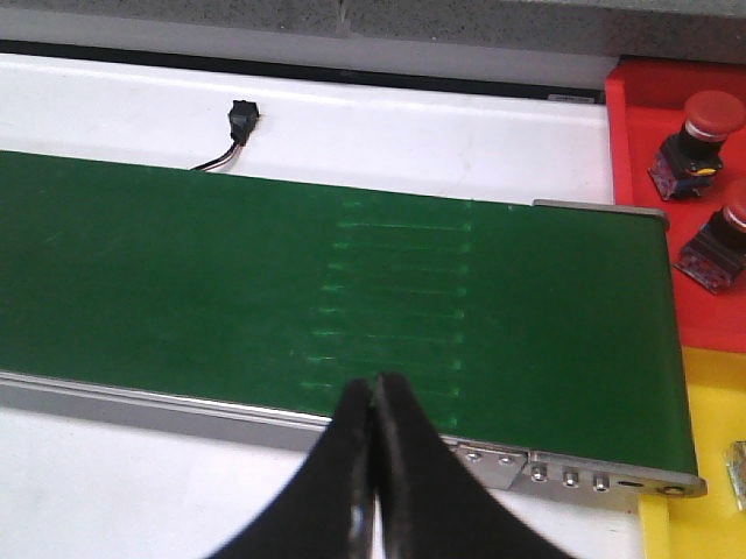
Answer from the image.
* **the green conveyor belt at <258, 291> forward distance from tips along the gripper's pointing direction (centimetres):** 19.9
* **the red tray at <648, 92> alignment move from the tool axis (centimetres; use signs: + is right and down):** 21.9, -3.8
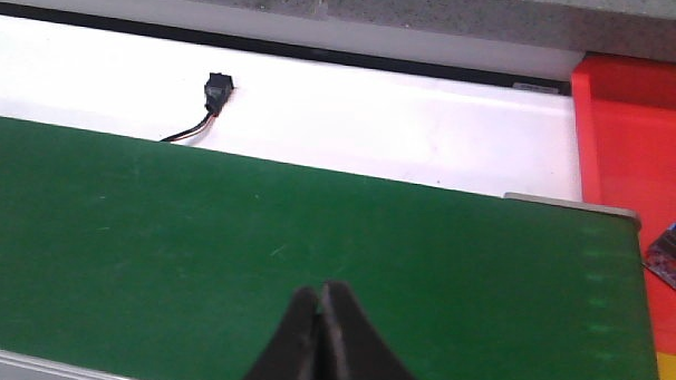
* **the red tray at <625, 96> forward distance from tips along the gripper's pointing direction (centimetres):** 36.6
